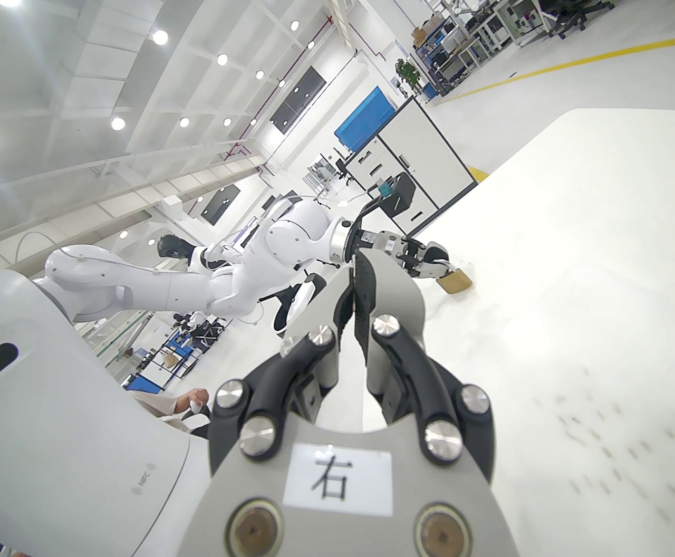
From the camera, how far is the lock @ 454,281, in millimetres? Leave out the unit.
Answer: 386
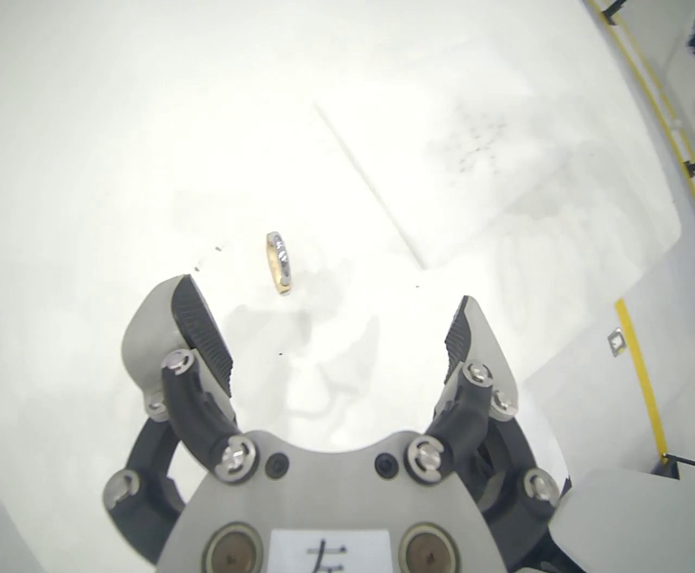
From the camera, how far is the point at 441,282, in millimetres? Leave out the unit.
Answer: 271
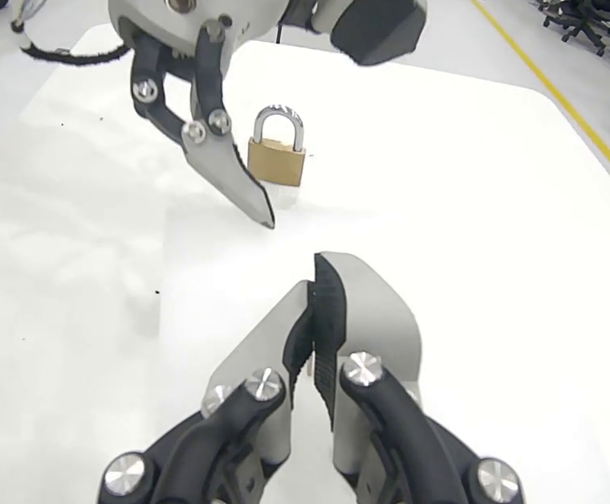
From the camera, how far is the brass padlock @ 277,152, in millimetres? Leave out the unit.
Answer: 302
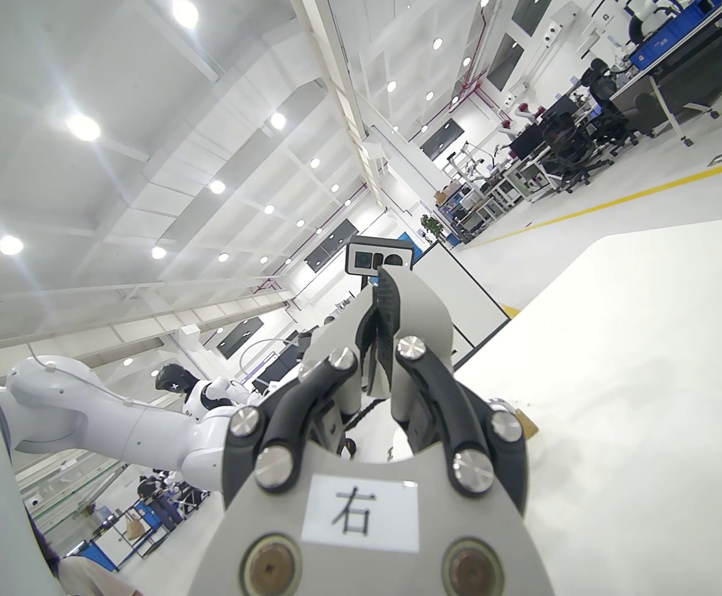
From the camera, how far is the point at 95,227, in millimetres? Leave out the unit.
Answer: 3542
